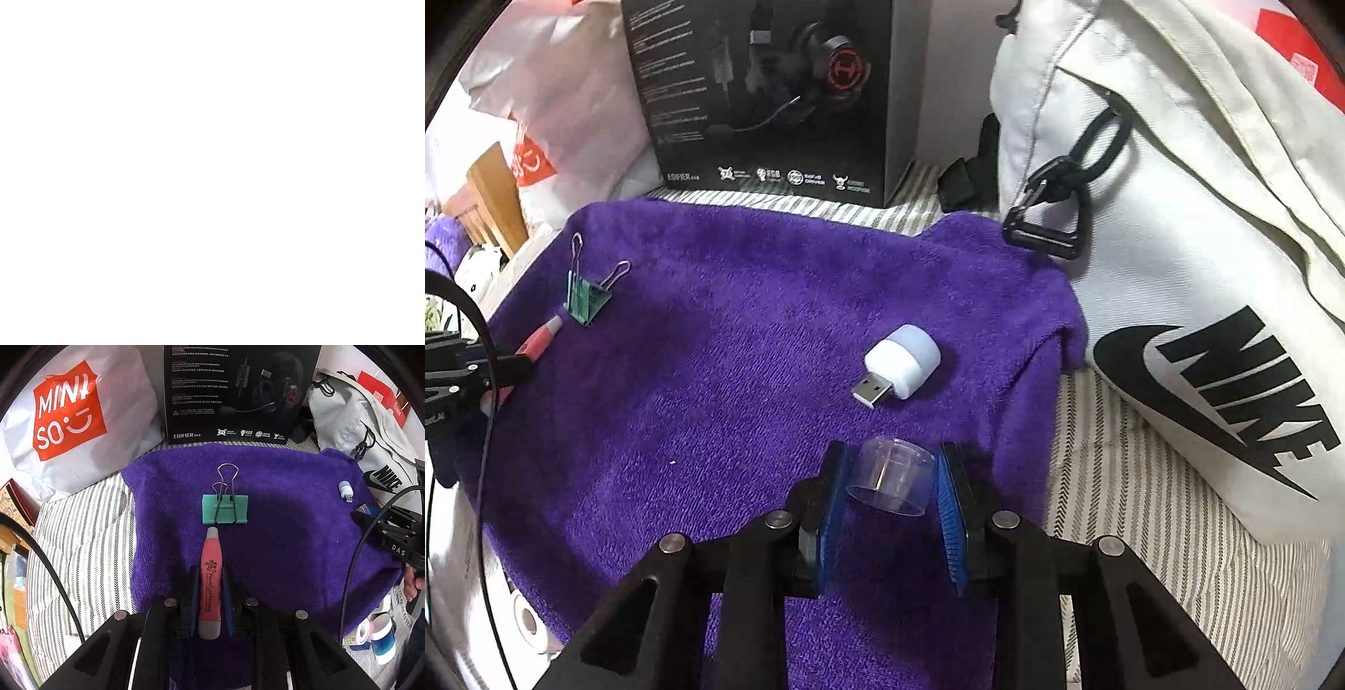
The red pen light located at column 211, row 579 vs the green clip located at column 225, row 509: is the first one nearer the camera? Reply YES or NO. YES
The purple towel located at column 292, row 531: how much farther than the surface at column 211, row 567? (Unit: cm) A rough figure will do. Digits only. 3
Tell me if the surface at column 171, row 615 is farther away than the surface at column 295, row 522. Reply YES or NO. NO
